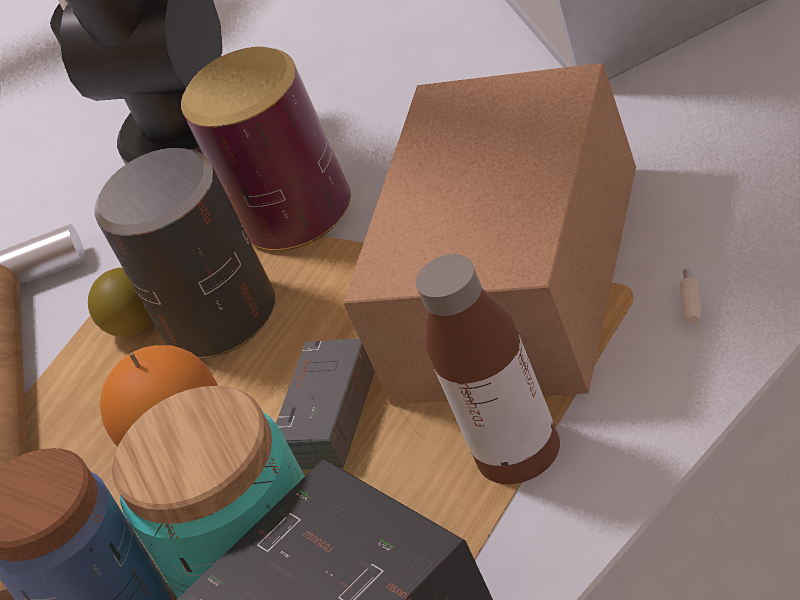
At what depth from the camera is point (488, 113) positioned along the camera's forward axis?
1129mm

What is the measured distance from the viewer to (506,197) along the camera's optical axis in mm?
1068

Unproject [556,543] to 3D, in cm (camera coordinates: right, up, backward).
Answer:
(7.9, -12.3, -99.0)

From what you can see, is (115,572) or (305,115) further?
(305,115)

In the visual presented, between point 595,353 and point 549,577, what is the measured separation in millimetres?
150

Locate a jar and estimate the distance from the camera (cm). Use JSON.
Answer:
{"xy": [200, 477], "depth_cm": 96.6}

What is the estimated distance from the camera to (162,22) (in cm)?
123.0

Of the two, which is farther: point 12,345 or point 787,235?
point 12,345

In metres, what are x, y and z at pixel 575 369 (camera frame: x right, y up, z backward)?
(0.093, -0.037, -1.045)

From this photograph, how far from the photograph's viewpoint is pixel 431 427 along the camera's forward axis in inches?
42.41

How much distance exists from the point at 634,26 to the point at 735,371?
0.287 metres

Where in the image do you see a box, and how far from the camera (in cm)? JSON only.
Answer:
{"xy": [325, 401], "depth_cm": 108.4}

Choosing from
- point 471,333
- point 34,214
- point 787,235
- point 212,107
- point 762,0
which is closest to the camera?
point 471,333

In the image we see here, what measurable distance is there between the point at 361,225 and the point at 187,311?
0.452 feet

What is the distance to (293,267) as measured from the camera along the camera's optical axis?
3.997 ft

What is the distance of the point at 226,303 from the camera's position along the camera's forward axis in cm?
115.4

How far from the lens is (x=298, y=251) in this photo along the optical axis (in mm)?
1228

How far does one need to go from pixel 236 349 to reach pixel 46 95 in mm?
377

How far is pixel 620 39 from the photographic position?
123.4 cm
